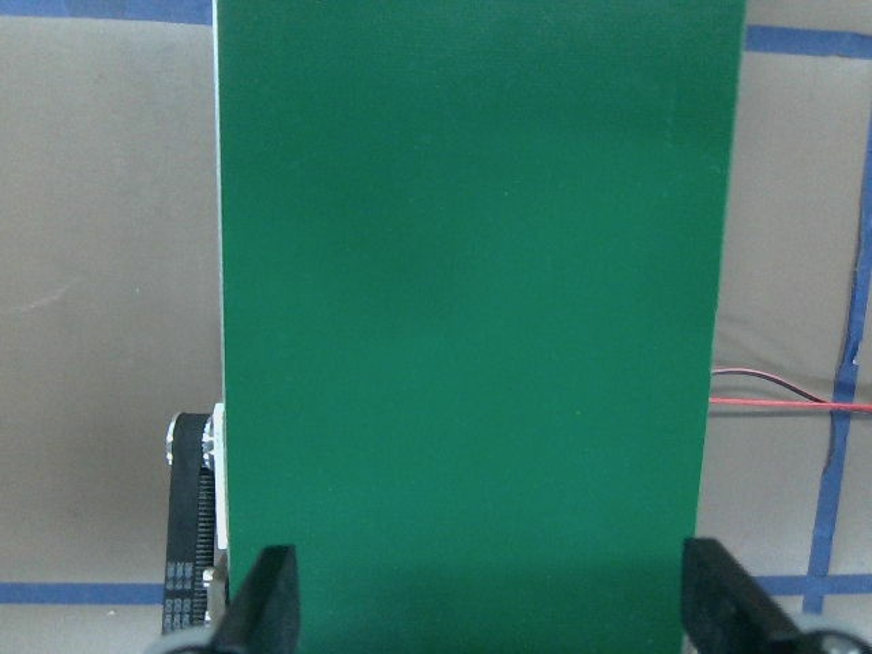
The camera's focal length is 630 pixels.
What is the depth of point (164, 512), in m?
0.270
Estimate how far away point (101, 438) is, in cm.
26.3
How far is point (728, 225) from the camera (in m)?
0.263
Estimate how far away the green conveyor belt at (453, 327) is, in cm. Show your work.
Physical size ≈ 14.5 cm
Edge pixels: (225, 327), (711, 327)
Size in the image = 711 - 225 = 486 px
Distance from the camera = focal length · physical size / size in the image = 630 · 14.5 / 486 = 18.8 cm
